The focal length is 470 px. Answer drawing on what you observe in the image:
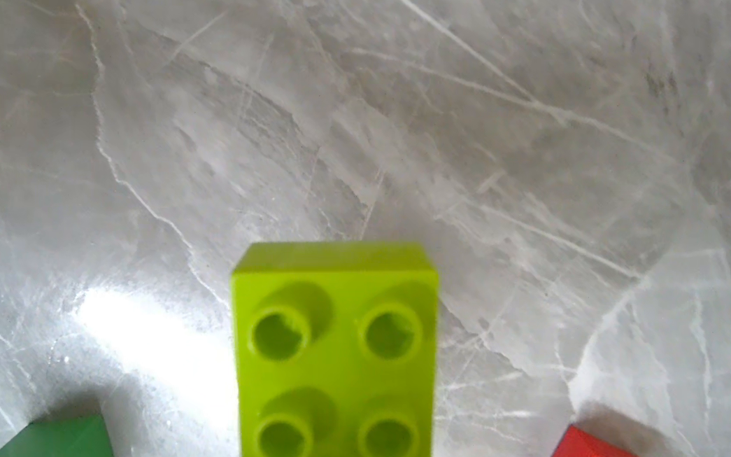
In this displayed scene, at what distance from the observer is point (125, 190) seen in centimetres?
16.5

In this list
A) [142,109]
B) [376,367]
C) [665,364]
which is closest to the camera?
[376,367]

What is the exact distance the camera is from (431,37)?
0.528 feet

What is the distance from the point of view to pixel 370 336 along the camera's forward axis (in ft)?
0.236

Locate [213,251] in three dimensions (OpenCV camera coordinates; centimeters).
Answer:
(-5.6, 0.8, 17.0)

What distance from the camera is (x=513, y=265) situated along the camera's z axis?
0.573 ft

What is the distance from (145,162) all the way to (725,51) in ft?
0.653

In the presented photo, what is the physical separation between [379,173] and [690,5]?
11.2 centimetres

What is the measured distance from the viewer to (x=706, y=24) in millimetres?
163

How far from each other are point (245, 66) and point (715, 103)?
15.9 cm

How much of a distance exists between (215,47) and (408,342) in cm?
12.7

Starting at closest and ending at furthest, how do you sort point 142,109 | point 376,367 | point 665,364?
1. point 376,367
2. point 142,109
3. point 665,364

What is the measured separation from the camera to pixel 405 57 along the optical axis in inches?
6.36

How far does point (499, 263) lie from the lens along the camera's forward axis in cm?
17.4

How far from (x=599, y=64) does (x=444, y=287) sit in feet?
0.286

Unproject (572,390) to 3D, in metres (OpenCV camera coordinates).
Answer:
(0.078, 0.058, 0.184)

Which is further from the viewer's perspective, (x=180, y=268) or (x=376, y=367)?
(x=180, y=268)

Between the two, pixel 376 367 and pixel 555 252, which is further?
pixel 555 252

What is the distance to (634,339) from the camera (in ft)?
0.595

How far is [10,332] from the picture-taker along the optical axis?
0.567 ft

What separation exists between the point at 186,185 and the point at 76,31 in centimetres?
5.9

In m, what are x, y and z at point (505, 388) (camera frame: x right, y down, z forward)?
(0.053, 0.057, 0.183)
